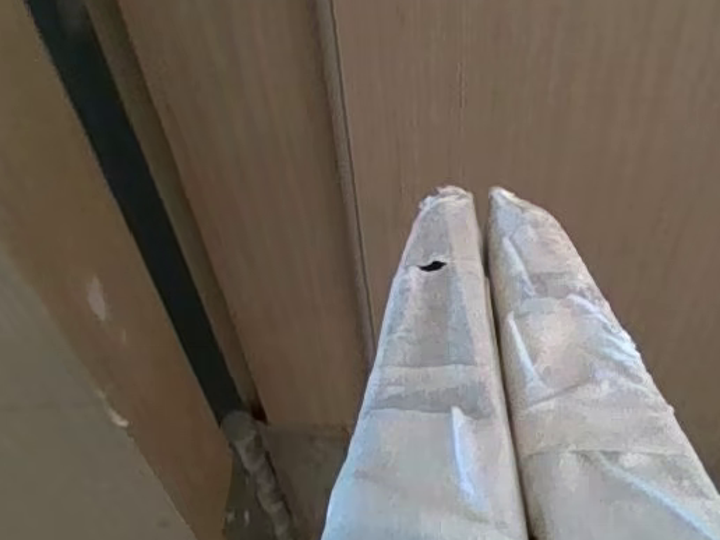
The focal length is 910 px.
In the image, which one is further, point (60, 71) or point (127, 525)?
point (127, 525)

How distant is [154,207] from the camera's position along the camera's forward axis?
331 mm

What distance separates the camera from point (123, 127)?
30.0cm

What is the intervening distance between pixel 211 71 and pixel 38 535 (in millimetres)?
246

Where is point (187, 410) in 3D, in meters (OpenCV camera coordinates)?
(-0.075, 0.062, 0.401)

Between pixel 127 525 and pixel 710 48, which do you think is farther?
pixel 127 525

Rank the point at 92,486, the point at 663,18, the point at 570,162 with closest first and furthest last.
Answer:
1. the point at 663,18
2. the point at 570,162
3. the point at 92,486

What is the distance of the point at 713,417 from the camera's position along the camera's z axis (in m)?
0.414

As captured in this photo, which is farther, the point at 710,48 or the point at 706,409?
the point at 706,409

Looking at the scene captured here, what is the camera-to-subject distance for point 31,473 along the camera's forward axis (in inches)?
14.16

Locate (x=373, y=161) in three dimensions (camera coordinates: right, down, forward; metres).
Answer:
(0.004, -0.034, 0.286)

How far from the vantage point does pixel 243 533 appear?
0.497 meters

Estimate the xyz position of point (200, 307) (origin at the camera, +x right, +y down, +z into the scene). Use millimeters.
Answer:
(-66, 16, 381)

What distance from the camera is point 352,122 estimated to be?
271 mm

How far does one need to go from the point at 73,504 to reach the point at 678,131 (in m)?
0.282

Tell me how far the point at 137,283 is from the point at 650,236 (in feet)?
0.606

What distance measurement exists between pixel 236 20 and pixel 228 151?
0.190 ft

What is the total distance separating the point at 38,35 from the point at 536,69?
139mm

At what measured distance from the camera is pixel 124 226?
0.324m

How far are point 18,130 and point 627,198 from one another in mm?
185

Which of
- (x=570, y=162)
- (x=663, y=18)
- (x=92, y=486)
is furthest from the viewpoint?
(x=92, y=486)

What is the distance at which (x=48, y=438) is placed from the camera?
334mm

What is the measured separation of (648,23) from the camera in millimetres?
239
